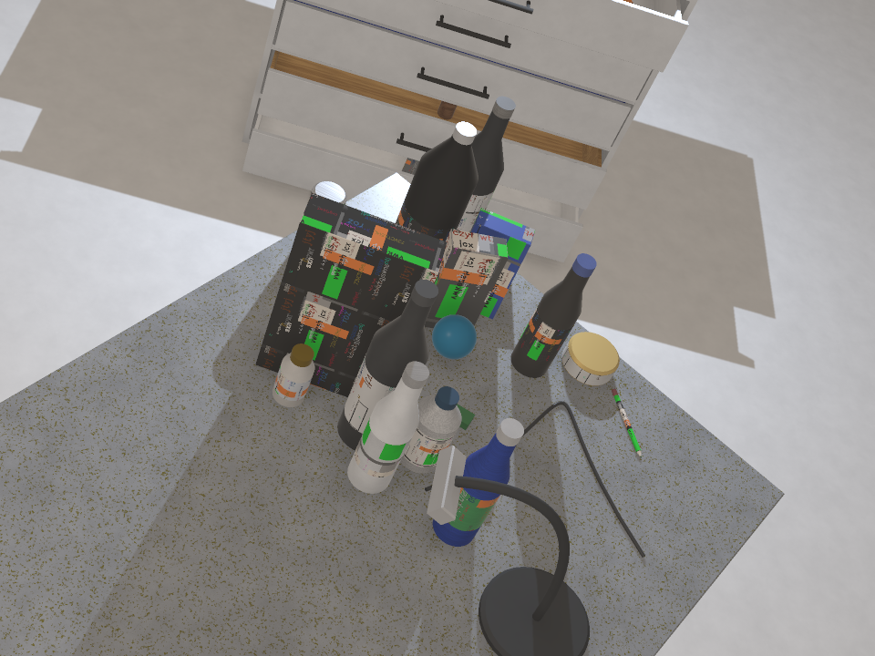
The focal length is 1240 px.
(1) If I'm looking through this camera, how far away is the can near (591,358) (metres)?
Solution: 1.89 m
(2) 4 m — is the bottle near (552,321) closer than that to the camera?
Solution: Yep
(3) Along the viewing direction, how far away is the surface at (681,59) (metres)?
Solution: 3.79 m
